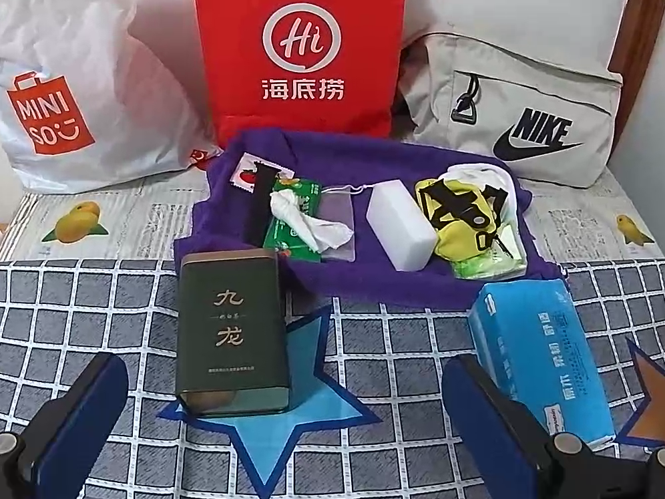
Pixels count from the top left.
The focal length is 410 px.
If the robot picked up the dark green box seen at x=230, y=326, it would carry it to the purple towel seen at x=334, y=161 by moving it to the right in the frame.
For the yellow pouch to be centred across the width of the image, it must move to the left.
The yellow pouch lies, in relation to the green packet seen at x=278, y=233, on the right side of it in the image.
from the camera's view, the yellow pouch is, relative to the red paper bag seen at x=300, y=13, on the right.
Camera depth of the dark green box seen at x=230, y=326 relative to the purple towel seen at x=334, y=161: closer.
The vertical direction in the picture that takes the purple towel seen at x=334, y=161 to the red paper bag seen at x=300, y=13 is up.
